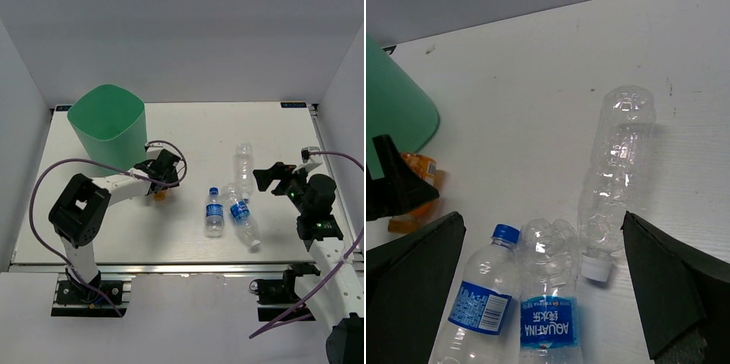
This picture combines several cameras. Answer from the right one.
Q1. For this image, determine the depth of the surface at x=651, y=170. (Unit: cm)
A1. 34.8 centimeters

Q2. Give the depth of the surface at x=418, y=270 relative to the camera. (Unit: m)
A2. 0.102 meters

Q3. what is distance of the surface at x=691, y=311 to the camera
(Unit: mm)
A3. 74 millimeters

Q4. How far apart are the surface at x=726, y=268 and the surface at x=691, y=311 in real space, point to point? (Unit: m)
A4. 0.017 meters

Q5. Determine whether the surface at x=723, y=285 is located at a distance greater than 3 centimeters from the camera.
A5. Yes

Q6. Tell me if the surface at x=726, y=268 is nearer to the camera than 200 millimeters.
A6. Yes

